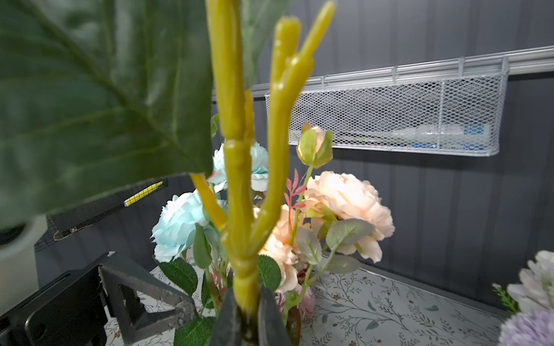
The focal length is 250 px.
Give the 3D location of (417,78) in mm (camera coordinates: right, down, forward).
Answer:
(236, -153, 441)

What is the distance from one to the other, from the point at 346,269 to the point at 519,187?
0.460m

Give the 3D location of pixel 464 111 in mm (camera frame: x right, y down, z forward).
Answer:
(277, -89, 397)

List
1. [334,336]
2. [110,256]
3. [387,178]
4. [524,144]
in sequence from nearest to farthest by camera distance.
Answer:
[110,256] < [524,144] < [334,336] < [387,178]

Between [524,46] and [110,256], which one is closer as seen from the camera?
[110,256]

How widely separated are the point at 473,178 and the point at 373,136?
205mm

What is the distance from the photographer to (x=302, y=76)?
0.061 metres

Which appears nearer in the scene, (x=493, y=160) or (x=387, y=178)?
(x=493, y=160)

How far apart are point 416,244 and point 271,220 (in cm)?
65.8

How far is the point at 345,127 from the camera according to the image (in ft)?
1.694

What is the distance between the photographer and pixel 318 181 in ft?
0.700

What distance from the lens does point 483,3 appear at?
0.407m

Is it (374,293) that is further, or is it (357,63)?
(374,293)

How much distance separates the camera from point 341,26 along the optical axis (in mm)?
520

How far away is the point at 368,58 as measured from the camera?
519 mm

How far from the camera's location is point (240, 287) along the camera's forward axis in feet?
0.257

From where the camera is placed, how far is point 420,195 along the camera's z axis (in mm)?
577

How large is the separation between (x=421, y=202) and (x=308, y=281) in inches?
18.62

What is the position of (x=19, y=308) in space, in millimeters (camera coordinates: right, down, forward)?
(-160, 79, 140)

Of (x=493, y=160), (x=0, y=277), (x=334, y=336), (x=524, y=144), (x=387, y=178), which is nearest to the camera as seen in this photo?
(x=0, y=277)

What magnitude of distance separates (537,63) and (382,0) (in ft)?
0.809

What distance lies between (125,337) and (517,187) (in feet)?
2.036

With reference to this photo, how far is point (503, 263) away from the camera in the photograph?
0.542 meters
